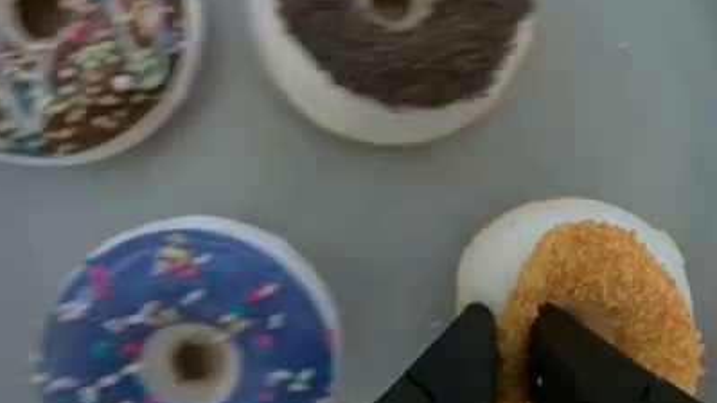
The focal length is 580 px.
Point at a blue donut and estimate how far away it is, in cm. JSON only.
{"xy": [185, 358], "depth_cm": 10.3}
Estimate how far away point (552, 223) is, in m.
0.108
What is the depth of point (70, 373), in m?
0.096
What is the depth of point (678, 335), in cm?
10.2
